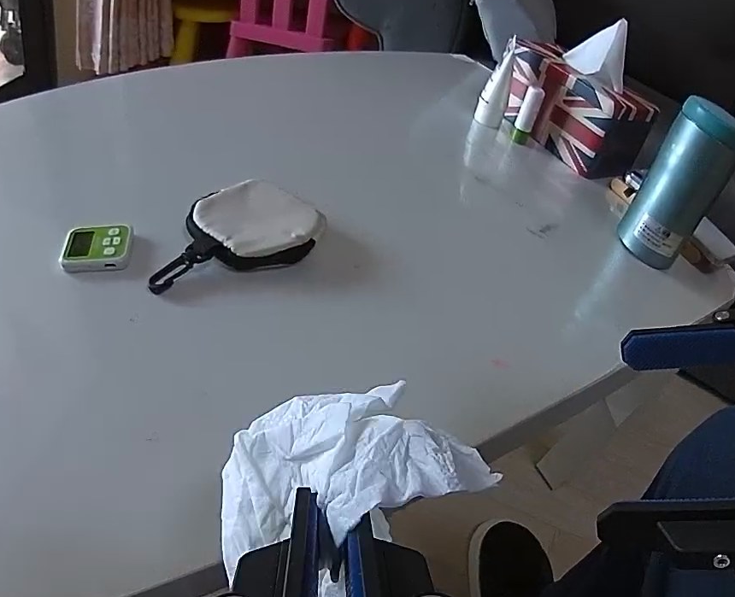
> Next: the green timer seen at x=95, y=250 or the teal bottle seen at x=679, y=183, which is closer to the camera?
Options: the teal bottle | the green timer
the green timer
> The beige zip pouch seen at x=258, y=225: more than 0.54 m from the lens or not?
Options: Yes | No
No
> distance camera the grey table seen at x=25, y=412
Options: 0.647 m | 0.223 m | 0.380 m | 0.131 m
0.223 m
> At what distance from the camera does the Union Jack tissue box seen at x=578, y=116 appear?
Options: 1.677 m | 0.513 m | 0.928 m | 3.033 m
0.513 m
